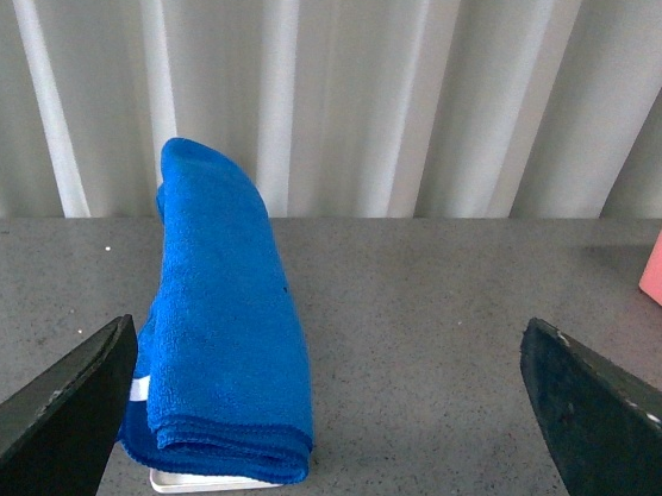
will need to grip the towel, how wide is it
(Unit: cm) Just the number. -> 11.1
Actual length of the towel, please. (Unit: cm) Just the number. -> 27.8
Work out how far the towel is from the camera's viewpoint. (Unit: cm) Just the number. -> 32.2
